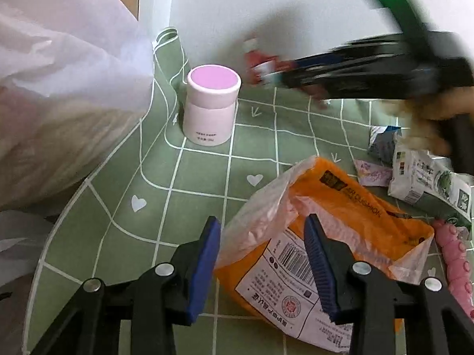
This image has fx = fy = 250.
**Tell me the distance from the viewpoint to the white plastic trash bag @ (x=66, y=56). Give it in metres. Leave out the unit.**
0.068

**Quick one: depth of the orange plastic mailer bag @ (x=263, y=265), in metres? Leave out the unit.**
0.145

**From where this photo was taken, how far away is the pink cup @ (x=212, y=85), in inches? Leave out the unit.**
8.0

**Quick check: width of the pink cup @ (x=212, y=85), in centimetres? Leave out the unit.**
4.5

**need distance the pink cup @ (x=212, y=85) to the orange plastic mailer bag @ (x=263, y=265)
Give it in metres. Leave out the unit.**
0.149

